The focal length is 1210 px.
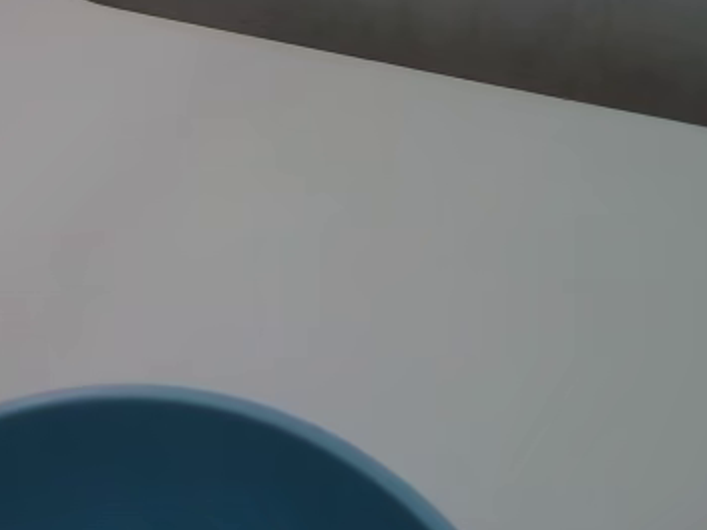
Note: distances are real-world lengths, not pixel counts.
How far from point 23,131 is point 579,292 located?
230 millimetres

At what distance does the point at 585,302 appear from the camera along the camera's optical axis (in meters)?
0.42

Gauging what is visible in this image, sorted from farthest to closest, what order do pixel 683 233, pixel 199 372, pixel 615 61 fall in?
pixel 615 61
pixel 683 233
pixel 199 372

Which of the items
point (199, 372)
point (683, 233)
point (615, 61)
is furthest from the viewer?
point (615, 61)

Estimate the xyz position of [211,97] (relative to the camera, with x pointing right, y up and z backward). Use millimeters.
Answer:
(-60, 72, -514)

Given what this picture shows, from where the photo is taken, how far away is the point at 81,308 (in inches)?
16.02

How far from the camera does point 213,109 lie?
50.7cm

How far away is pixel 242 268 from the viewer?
42.7 centimetres

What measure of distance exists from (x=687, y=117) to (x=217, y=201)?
0.22 m

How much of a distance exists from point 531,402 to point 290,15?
0.27 metres

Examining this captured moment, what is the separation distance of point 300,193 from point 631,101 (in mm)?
173

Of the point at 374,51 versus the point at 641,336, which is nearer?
the point at 641,336

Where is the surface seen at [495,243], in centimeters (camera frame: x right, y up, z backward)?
(5.1, 0.8, -44.4)

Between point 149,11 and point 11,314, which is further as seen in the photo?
point 149,11

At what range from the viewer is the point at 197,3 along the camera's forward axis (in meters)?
0.59

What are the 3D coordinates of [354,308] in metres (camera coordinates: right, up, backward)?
(0.000, -0.015, -0.413)

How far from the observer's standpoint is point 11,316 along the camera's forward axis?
1.318ft

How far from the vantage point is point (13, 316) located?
0.40m

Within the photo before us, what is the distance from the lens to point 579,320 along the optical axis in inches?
16.32

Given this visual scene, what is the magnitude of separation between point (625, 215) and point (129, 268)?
18.4 cm

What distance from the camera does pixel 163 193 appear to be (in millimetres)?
459

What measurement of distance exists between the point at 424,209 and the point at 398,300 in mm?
53

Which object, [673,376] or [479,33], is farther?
[479,33]
